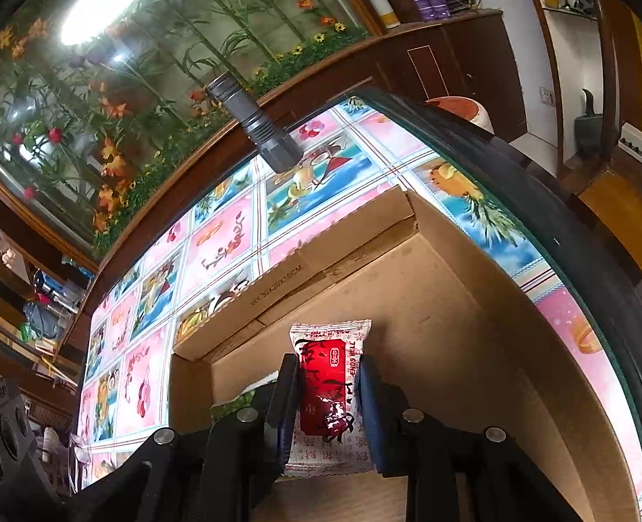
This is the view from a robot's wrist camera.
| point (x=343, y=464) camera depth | 8.4 cm |
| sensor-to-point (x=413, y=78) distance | 97.5 cm |
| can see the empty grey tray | 0 |
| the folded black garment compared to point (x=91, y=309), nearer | no folded black garment in view |
